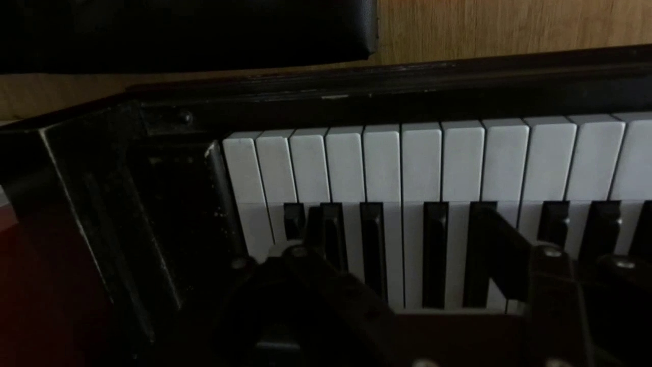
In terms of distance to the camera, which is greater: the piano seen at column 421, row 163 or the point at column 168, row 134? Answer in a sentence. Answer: Between the point at column 168, row 134 and the piano seen at column 421, row 163, the one that lies farther from the camera is the point at column 168, row 134.
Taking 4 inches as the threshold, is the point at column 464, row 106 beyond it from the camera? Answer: Yes
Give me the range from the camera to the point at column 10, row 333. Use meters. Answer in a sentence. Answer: Along the camera's viewing axis, the point at column 10, row 333 is 0.369 meters out.
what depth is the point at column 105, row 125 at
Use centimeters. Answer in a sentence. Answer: In this image, the depth of the point at column 105, row 125 is roughly 23.3 centimeters.
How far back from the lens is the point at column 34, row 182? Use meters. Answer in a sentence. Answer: In camera coordinates, the point at column 34, row 182 has a depth of 0.208 meters.
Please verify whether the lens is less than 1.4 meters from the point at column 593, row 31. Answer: Yes
